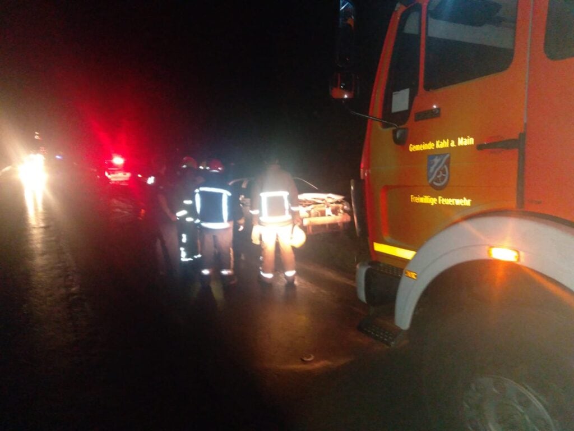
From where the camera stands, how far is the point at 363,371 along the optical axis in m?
4.29

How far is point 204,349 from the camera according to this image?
4809 mm

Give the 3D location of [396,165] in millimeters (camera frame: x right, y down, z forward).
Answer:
(764, -351, 3330)

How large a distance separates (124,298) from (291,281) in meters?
2.34

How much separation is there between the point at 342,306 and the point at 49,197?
63.1 feet

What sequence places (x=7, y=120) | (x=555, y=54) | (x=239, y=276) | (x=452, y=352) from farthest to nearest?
1. (x=7, y=120)
2. (x=239, y=276)
3. (x=452, y=352)
4. (x=555, y=54)

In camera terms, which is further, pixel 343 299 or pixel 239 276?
pixel 239 276

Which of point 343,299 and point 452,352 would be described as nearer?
point 452,352

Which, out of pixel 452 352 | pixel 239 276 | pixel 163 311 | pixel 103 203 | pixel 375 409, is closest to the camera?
pixel 452 352

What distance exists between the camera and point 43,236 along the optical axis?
36.0 feet

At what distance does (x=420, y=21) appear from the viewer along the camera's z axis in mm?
3176

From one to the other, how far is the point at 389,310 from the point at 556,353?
1.49 metres

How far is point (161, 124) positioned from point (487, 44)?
122ft

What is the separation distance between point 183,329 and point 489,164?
3868 mm

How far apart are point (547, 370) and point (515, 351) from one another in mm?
167

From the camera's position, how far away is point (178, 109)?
34.3m

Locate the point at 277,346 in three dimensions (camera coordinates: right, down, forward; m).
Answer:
(-0.09, 1.33, 4.84)

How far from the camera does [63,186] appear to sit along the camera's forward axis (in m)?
28.3

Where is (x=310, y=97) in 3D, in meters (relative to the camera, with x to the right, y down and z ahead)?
(1.18, -5.82, 23.47)

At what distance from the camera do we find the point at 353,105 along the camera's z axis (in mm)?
3848

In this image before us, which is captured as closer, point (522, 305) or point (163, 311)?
point (522, 305)

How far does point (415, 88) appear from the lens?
3.19 metres

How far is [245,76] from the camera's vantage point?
27453 mm
